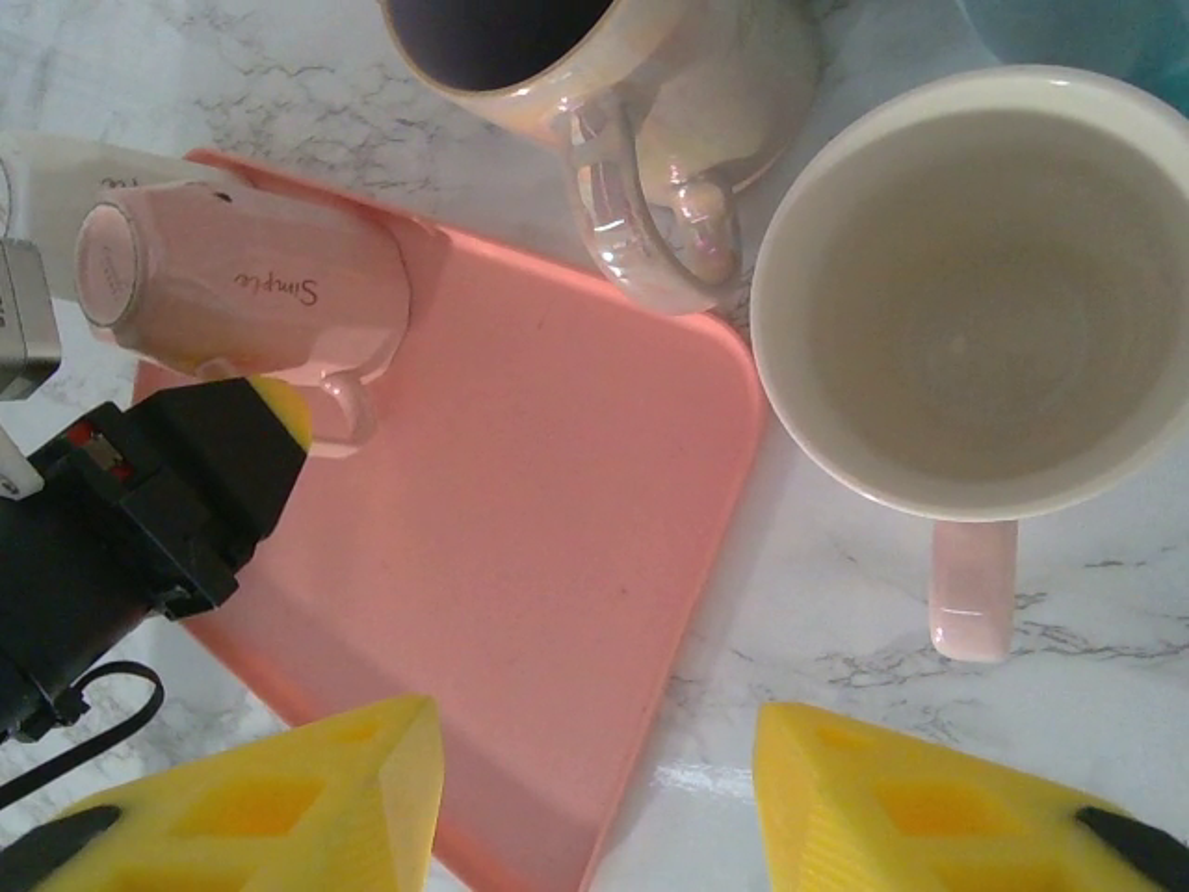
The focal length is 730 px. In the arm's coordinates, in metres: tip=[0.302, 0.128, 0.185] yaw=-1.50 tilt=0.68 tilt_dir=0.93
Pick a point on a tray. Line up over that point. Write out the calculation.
Tray: at (506, 562)
Where the gripper would land: (871, 560)
Offset right in the image ≈ -0.149 m
Offset up in the image ≈ -0.012 m
Image right, in the arm's axes = (cos(yaw), sin(yaw)) = (cos(-1.50), sin(-1.50)) = (0.071, -0.997)
Image up, in the arm's axes = (-sin(yaw), cos(yaw)) = (0.997, 0.071)
Move = offset right * image right + offset up * image up = -0.149 * (0.071, -0.997) + (-0.012) * (0.997, 0.071) = (-0.023, 0.148) m
New position = tip + move = (0.302, 0.128) + (-0.023, 0.148) = (0.279, 0.276) m
Length of the move = sqrt((-0.023)^2 + 0.148^2) = 0.150 m
Lined up to begin with (within 0.02 m)? 0.150 >= 0.02, so no
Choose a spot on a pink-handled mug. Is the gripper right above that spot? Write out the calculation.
Pink-handled mug: at (225, 279)
Where the gripper would land: (871, 560)
Offset right in the image ≈ -0.208 m
Offset up in the image ≈ 0.098 m
Image right, in the arm's axes = (cos(yaw), sin(yaw)) = (cos(-1.50), sin(-1.50)) = (0.071, -0.997)
Image up, in the arm's axes = (-sin(yaw), cos(yaw)) = (0.997, 0.071)
Move = offset right * image right + offset up * image up = -0.208 * (0.071, -0.997) + 0.098 * (0.997, 0.071) = (0.083, 0.214) m
New position = tip + move = (0.302, 0.128) + (0.083, 0.214) = (0.385, 0.342) m
Length of the move = sqrt(0.083^2 + 0.214^2) = 0.230 m
Lined up (within 0.02 m)? 0.230 >= 0.02, so no
